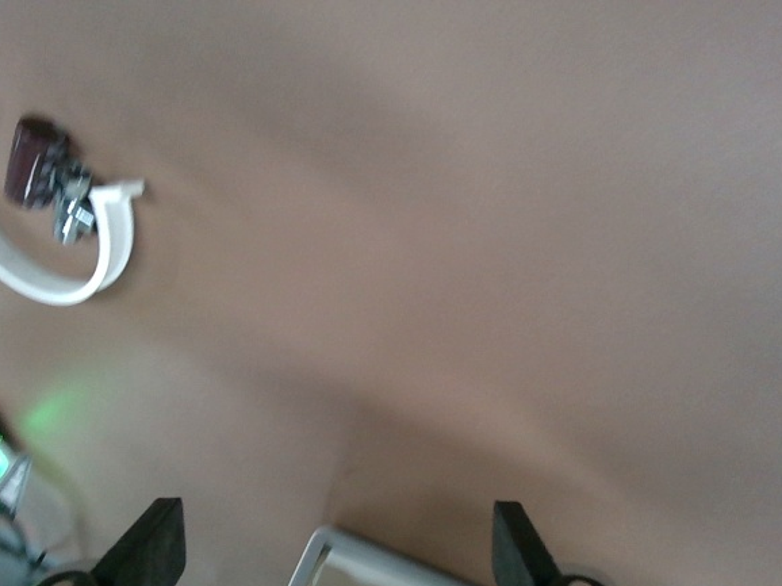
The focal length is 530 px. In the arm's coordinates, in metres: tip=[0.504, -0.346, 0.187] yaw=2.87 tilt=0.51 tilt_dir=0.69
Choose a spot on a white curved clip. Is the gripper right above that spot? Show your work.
White curved clip: at (46, 287)
Going straight down, the gripper lands at: (447, 286)
Offset right in the picture ≈ -0.321 m
Offset up in the picture ≈ -0.033 m
Picture right, in the arm's axes = (cos(yaw), sin(yaw)) = (cos(2.87), sin(2.87)) = (-0.963, 0.268)
Picture up, in the arm's axes = (-sin(yaw), cos(yaw)) = (-0.268, -0.963)
Move = offset right × picture right + offset up × picture up = -0.321 × (-0.963, 0.268) + (-0.033) × (-0.268, -0.963) = (0.318, -0.054) m
Goal = tip + move = (0.504, -0.346) + (0.318, -0.054) = (0.822, -0.400) m
Length of the move = √(0.318² + (-0.054)²) = 0.323 m
Lined up (within 0.02 m)? 0.323 ≥ 0.02, so no
